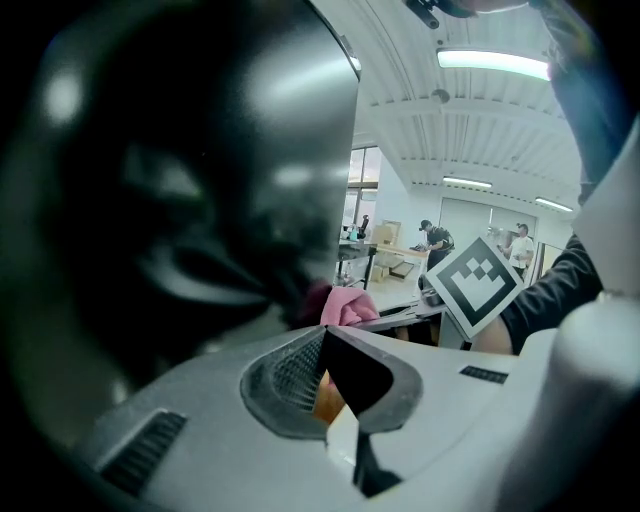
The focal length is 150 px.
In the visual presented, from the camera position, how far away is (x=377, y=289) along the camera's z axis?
2625 millimetres

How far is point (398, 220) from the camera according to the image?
4966 millimetres

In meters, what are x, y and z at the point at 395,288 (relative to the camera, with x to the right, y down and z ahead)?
(1.435, 0.723, 2.787)

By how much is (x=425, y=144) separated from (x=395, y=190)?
8.894 feet

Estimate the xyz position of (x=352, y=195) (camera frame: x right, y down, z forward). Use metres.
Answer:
(1.268, -2.430, 6.210)

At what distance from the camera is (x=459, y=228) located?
3.884 meters

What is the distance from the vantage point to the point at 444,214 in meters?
4.125

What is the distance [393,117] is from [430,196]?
3533 millimetres

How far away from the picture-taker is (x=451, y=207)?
3.965 m

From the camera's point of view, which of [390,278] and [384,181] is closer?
[390,278]

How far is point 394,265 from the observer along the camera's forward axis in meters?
3.946

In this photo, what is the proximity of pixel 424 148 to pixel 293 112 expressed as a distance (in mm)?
3721

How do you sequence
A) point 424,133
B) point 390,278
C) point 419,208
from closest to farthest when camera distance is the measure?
1. point 424,133
2. point 390,278
3. point 419,208

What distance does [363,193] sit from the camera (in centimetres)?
593.8

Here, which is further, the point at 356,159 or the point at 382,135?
the point at 356,159

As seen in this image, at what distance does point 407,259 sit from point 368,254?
4.162 metres

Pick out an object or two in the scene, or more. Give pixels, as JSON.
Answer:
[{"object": "fridge", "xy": [180, 199]}]

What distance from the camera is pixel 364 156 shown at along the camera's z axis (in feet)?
18.727
